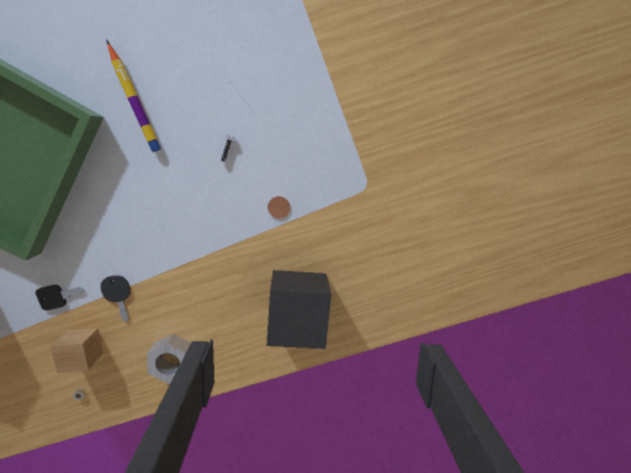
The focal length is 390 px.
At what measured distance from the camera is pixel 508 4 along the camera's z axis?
0.338 m

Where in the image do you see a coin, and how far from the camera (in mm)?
(279,207), 367 mm

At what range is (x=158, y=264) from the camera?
14.80 inches

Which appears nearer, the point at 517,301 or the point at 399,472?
the point at 517,301

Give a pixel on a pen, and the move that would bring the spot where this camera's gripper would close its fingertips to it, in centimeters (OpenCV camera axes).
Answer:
(133, 100), offset (-15.6, -17.1, 15.9)

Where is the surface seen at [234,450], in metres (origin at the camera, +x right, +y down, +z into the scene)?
(-0.302, 0.801, 1.452)

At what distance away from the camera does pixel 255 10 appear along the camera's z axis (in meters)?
0.327

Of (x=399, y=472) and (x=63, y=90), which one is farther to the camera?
(x=399, y=472)

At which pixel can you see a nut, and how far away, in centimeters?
[160, 362], 39.3 centimeters

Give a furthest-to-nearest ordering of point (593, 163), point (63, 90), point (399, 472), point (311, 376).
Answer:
point (399, 472) > point (311, 376) > point (593, 163) > point (63, 90)

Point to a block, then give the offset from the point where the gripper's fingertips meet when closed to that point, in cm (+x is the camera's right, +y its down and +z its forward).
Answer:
[298, 309], offset (-1.5, 0.9, 16.8)

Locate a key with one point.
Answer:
(116, 292)

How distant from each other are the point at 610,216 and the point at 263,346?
14.91 inches

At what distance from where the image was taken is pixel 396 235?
38.4 cm

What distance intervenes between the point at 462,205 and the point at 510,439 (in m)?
1.534

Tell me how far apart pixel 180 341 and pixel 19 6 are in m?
0.320

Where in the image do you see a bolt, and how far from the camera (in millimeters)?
(227,147), 347 millimeters

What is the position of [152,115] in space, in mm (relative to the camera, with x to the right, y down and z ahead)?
(-144, -107, 342)

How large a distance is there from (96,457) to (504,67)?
1742 mm

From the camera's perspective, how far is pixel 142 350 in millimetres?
398

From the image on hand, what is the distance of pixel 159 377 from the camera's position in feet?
1.259

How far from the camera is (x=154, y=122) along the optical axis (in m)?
0.344

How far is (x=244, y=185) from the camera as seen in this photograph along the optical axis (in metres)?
0.362
